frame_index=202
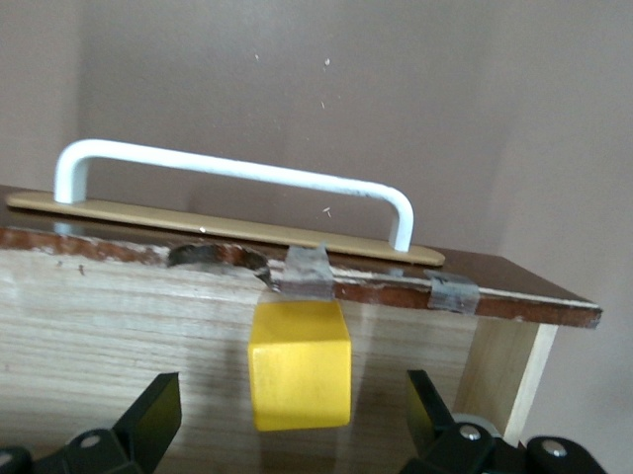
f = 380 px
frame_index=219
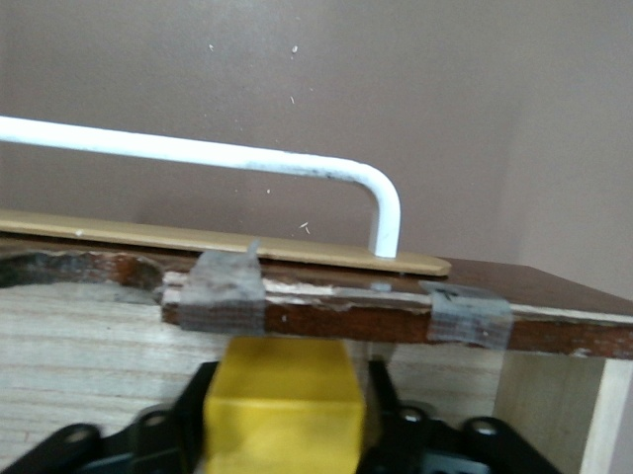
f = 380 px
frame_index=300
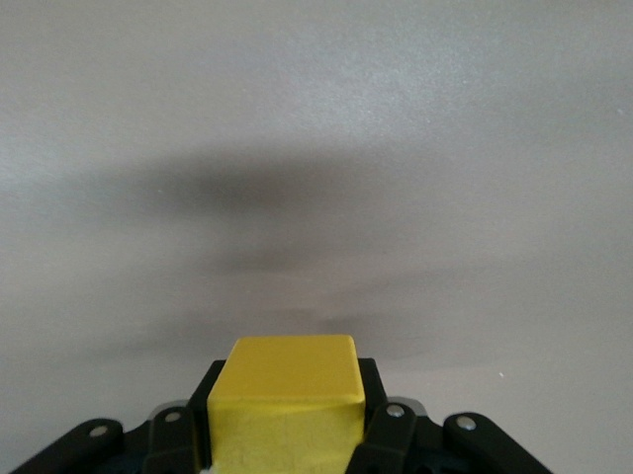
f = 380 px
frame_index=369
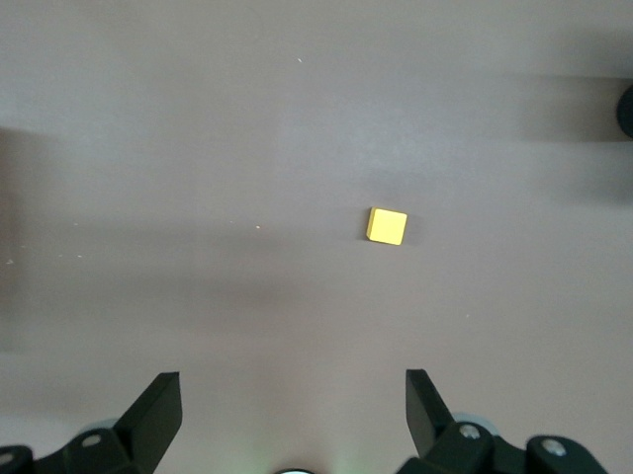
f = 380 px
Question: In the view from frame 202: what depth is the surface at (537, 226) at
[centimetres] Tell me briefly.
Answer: Approximately 35.4 centimetres.

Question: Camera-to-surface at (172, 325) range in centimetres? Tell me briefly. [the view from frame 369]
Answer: Looks like 67.3 centimetres.

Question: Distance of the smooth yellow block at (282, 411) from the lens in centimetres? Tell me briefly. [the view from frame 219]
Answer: Somewhere near 11.7 centimetres.

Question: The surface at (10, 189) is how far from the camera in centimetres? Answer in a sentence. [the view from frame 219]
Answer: It's 25.9 centimetres away.

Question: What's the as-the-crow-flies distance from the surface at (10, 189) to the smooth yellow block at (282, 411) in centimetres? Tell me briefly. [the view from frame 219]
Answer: About 26.0 centimetres.

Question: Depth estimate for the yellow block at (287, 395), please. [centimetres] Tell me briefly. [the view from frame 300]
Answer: Roughly 11.8 centimetres.

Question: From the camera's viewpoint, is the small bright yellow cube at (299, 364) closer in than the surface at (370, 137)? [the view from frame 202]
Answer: Yes.

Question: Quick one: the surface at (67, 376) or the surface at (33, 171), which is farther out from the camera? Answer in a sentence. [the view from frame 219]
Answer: The surface at (33, 171) is the farther one.

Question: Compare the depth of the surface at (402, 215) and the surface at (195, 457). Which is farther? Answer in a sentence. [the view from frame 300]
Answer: The surface at (402, 215) is farther.

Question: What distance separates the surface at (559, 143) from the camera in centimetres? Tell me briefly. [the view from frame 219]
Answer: Estimated at 28.0 centimetres.

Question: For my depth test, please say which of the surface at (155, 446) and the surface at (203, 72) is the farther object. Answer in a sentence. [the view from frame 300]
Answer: The surface at (203, 72) is farther.

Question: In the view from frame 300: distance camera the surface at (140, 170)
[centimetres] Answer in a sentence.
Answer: The camera is 18.8 centimetres from the surface at (140, 170).

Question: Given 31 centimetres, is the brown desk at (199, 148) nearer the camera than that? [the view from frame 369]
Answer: No.

